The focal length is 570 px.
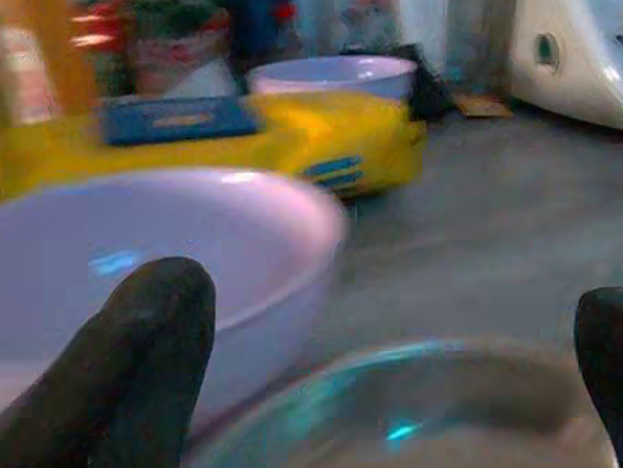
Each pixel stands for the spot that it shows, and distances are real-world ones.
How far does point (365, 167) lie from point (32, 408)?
0.949ft

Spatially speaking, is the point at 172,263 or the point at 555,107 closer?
the point at 172,263

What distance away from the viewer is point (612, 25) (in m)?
0.424

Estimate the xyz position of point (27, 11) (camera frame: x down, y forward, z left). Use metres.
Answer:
(-0.154, 0.419, 0.197)

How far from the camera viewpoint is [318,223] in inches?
8.09

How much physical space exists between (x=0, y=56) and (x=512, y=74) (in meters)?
0.459

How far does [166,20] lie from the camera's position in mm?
479

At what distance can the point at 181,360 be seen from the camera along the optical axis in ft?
0.276

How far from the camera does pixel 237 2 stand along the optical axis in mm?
566

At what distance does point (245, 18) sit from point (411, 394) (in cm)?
47.9

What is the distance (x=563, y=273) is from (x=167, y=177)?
195mm

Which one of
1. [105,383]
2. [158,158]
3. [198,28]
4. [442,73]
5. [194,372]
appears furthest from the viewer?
[442,73]

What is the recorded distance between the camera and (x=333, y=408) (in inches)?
6.68

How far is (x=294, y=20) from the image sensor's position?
579mm

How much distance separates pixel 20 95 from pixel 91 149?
0.572ft

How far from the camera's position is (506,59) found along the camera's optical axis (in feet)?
1.921

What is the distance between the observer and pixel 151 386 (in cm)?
7.3

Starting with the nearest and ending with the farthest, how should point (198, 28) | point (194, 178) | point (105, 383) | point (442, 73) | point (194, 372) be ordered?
point (105, 383) < point (194, 372) < point (194, 178) < point (198, 28) < point (442, 73)

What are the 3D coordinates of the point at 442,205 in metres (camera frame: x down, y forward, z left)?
(-0.018, 0.365, -0.086)

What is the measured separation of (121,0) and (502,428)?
45.5 centimetres

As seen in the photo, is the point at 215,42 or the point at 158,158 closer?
the point at 158,158

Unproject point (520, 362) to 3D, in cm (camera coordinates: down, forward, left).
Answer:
(4.1, 17.3, -6.7)
